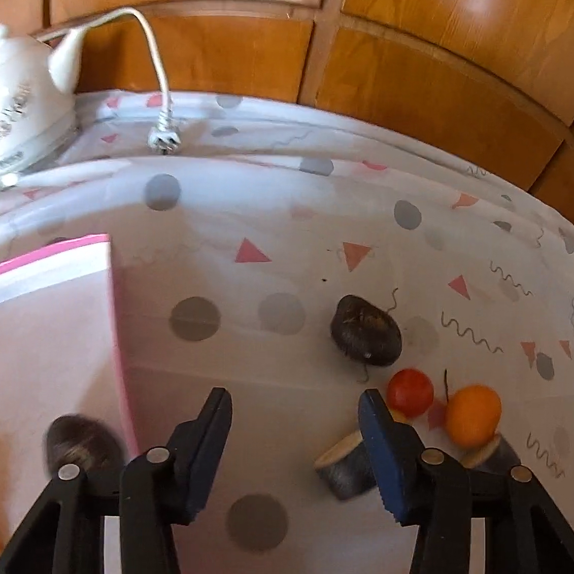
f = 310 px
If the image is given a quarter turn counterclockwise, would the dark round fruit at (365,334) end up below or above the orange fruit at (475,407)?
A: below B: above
A

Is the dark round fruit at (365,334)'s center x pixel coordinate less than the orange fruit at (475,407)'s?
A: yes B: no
A

